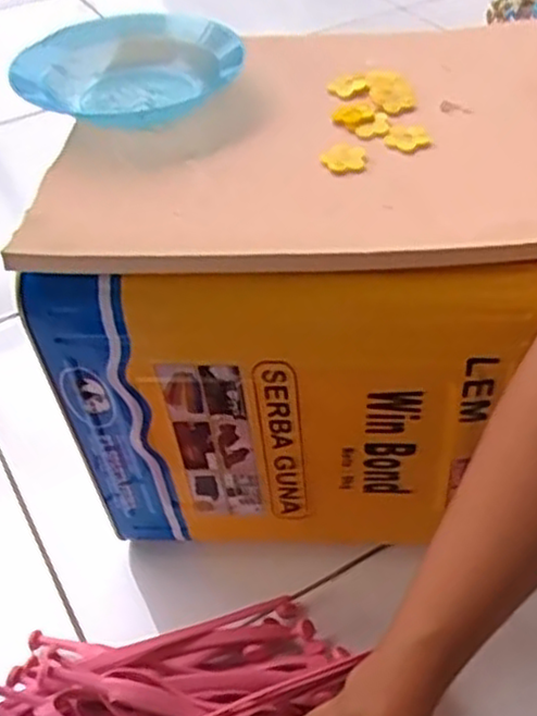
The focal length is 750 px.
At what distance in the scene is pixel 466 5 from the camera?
1228 millimetres

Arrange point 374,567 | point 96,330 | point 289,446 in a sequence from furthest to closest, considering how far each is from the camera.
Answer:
point 374,567 → point 289,446 → point 96,330

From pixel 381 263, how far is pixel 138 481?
0.702 ft

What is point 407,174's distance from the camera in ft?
1.294

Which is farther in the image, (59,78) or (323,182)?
(59,78)

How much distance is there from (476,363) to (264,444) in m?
0.130

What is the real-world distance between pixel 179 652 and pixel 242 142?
0.292 m

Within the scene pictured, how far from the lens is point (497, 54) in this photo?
0.471 metres

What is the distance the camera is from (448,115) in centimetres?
42.6

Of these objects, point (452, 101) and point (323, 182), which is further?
point (452, 101)

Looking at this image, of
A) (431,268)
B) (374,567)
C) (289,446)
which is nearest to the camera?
(431,268)

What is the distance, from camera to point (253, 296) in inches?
14.14

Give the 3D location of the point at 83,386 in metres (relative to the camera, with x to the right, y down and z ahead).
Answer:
(-0.097, 0.016, 0.406)

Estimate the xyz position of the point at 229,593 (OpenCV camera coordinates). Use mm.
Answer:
(-27, 162, 506)

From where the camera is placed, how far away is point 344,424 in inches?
16.20

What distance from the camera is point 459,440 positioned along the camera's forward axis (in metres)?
0.408

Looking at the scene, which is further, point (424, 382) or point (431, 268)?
point (424, 382)

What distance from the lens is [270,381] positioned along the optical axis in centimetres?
39.2

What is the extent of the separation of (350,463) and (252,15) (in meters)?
1.179

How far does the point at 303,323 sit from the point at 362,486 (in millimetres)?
129

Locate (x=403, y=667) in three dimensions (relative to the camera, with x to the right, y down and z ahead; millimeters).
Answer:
(60, 137, 317)

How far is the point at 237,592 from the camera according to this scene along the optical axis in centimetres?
50.5

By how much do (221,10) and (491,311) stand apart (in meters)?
1.143
